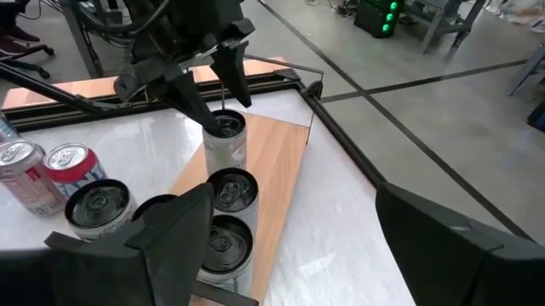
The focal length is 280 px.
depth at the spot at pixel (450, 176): 1728 millimetres.
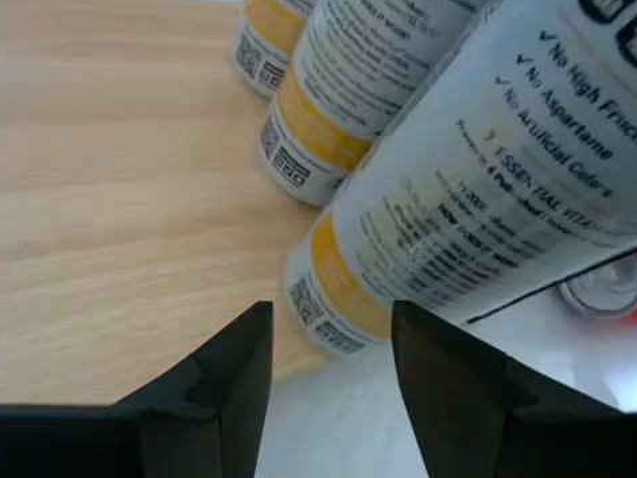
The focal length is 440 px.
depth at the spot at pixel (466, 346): 80 millimetres.
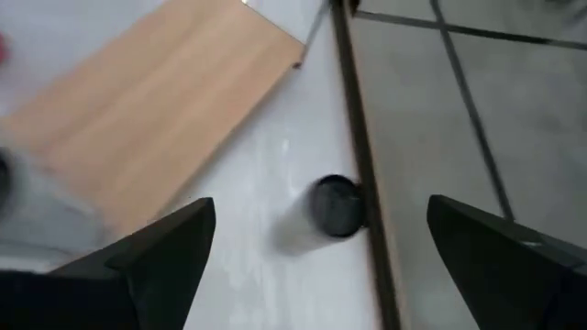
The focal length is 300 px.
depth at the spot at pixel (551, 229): 1515 millimetres.
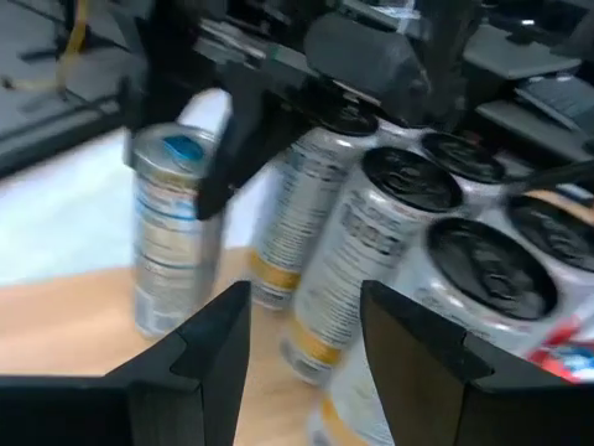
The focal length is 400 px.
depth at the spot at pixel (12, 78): 2113 millimetres.
